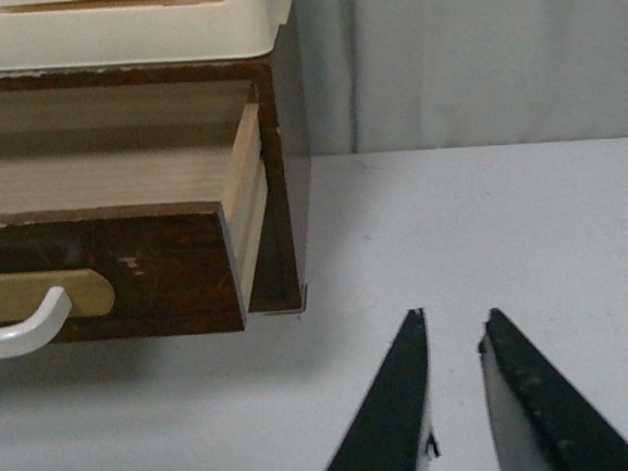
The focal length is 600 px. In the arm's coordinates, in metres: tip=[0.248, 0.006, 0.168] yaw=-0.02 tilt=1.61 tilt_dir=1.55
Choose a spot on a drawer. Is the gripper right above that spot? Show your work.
Drawer: pixel (156, 272)
Spot straight below the gripper: below the image
Offset right in the image ≈ -0.119 m
Offset up in the image ≈ 0.156 m
Image right, in the arm's axes = (cos(yaw), sin(yaw)) = (cos(-0.02), sin(-0.02)) = (1.000, -0.020)
Image up, in the arm's axes = (-sin(yaw), cos(yaw)) = (0.020, 1.000)
Move = offset right * image right + offset up * image up = -0.119 * (1.000, -0.020) + 0.156 * (0.020, 1.000) = (-0.116, 0.158) m
Goal = tip + move = (0.248, 0.006) + (-0.116, 0.158) = (0.132, 0.164) m
Length of the move = sqrt((-0.116)^2 + 0.158^2) = 0.196 m
Lined up (within 0.02 m)? 0.196 >= 0.02, so no
